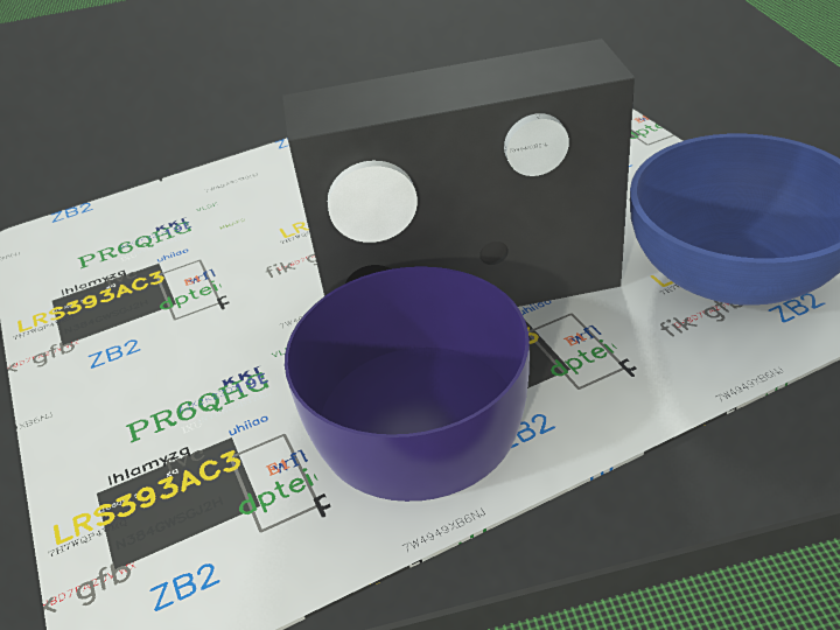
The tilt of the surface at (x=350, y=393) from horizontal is 0 degrees.
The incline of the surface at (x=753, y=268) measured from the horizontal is 90 degrees.
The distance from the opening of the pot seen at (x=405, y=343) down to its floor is 5.8 centimeters.
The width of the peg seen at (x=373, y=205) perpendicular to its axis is 5.1 centimeters.
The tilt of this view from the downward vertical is 49 degrees.
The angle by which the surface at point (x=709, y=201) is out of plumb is 41 degrees.
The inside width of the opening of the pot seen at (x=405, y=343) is 12.8 centimeters.
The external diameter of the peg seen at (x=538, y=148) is 3.6 centimeters.
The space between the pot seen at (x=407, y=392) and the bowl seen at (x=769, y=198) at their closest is 10.2 centimeters.
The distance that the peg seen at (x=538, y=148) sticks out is 0.7 centimeters.
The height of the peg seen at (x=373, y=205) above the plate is 0.6 centimeters.
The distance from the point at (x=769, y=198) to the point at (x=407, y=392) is 28.6 centimeters.
